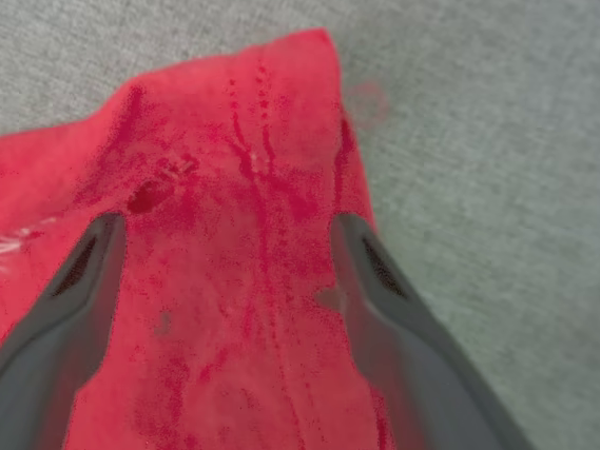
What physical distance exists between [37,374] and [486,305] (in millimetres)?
97

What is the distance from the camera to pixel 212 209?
0.11 m

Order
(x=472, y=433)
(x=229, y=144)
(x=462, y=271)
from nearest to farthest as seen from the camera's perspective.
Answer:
(x=472, y=433)
(x=229, y=144)
(x=462, y=271)

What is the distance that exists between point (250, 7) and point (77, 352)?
0.08m

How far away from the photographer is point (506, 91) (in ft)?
0.39

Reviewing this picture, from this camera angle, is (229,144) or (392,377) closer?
(392,377)

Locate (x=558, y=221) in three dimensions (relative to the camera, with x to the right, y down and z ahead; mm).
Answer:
(57, -1, 124)

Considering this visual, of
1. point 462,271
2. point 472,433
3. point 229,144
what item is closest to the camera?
point 472,433

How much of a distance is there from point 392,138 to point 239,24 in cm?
4.2

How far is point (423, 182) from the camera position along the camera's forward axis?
119 mm

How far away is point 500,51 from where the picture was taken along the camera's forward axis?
0.12m

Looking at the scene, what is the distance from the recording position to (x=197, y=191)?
10.8 cm

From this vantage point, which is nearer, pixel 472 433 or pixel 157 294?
pixel 472 433

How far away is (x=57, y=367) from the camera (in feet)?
0.23

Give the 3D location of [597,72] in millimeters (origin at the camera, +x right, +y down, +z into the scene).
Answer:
(65, -34, 121)

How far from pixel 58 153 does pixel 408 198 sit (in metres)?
0.08

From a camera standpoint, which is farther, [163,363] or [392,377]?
[163,363]

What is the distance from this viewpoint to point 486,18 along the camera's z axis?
11.6 cm

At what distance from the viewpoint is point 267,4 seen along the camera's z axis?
0.362 feet

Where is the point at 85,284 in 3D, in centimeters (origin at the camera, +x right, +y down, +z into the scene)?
(-3.5, 1.0, 8.0)

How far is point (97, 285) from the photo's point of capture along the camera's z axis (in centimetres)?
8.1

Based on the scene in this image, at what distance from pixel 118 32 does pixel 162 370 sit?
0.08 m
